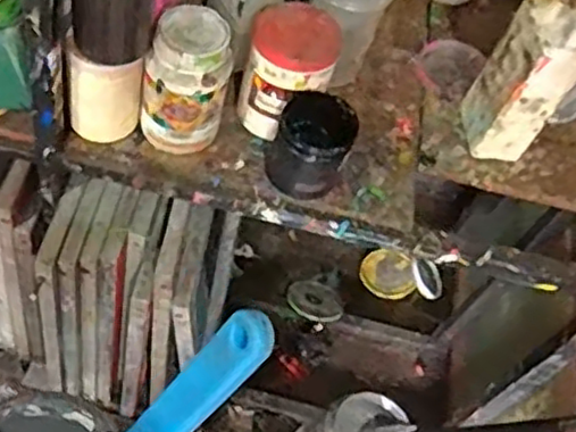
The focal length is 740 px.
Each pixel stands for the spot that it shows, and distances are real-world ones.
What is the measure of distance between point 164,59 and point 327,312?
87.4 cm

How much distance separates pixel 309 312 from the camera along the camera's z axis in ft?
5.119

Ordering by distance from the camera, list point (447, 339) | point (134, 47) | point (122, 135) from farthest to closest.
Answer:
point (447, 339), point (122, 135), point (134, 47)

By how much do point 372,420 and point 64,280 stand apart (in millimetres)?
425

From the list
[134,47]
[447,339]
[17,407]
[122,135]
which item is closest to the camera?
[17,407]

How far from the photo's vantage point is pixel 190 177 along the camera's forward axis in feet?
2.971

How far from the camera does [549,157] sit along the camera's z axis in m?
1.029

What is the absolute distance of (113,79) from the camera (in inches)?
32.20

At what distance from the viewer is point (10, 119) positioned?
0.865 meters

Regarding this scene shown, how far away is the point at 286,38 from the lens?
84.1 centimetres

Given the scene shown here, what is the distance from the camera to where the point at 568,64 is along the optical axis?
33.95 inches

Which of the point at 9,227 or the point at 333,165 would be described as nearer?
the point at 333,165

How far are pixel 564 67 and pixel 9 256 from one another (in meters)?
0.751

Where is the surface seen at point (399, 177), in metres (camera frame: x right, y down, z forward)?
(0.130, -0.048, 0.962)

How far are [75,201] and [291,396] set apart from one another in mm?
718

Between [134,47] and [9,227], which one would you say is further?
[9,227]

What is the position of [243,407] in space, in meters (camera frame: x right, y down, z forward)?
(-0.090, 0.365, 1.447)

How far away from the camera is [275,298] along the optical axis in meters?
1.565

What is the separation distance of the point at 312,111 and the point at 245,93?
3.53 inches

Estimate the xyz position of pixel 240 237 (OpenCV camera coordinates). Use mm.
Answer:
(-108, 45, 1637)

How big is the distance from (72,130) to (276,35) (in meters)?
0.267

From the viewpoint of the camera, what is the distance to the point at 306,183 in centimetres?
88.0

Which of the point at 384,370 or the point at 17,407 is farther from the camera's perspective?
the point at 384,370
